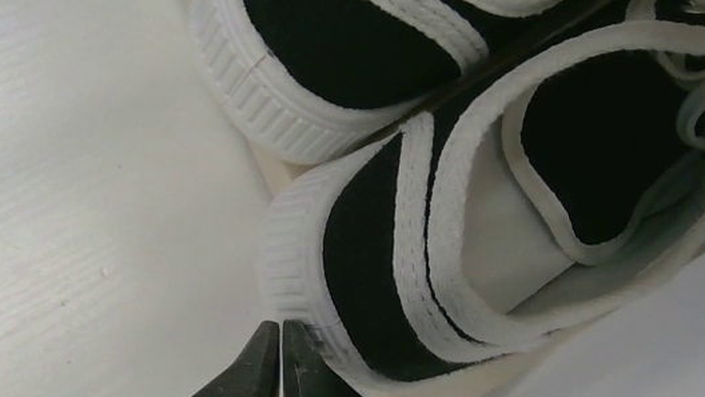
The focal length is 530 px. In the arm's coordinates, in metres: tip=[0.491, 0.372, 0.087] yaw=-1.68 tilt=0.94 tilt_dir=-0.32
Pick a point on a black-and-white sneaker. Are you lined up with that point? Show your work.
Black-and-white sneaker: pixel (524, 209)
Spot straight below the gripper: (239, 317)
Error right in the image ~ 0.079 m
Error up in the image ~ 0.039 m
Image right, in the arm's axes = (cos(yaw), sin(yaw)) = (cos(-1.68), sin(-1.68)) = (-0.109, -0.994)
Image up, in the arm's axes = (-sin(yaw), cos(yaw)) = (0.994, -0.109)
Move = error right * image right + error up * image up = 0.079 * (-0.109, -0.994) + 0.039 * (0.994, -0.109) = (0.030, -0.083) m
Goal = tip + move = (0.491, 0.372) + (0.030, -0.083) = (0.521, 0.289) m
Distance to move = sqrt(0.030**2 + (-0.083)**2) = 0.088 m
Lined up (within 0.02 m)? 0.088 >= 0.02, so no
